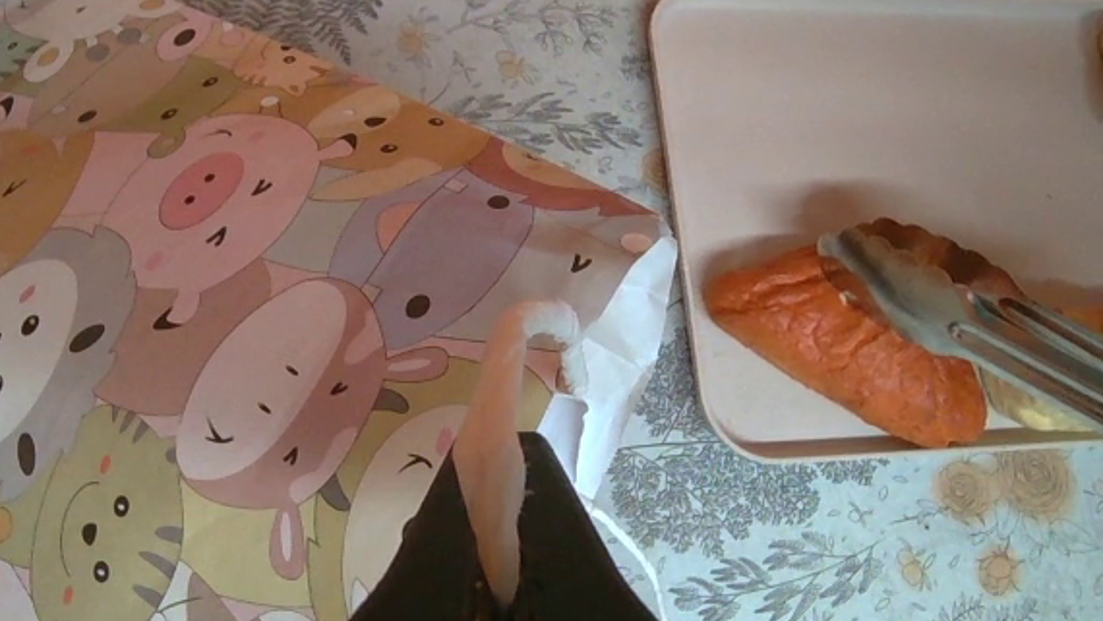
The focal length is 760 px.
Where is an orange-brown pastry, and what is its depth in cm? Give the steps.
Position in the image: (778, 306)
Opposite edges: (743, 269), (971, 439)
Apparent size = √((971 − 743)² + (439 − 269)²) = 284 px
Actual size ≈ 13.4 cm
Distance = focal length × actual size ÷ apparent size = 760 × 13.4 ÷ 284 = 35.9 cm
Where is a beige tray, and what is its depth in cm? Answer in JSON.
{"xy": [821, 107], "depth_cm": 44.0}
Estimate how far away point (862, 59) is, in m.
0.456
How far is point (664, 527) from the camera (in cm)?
35.5
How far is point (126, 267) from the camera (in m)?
0.194
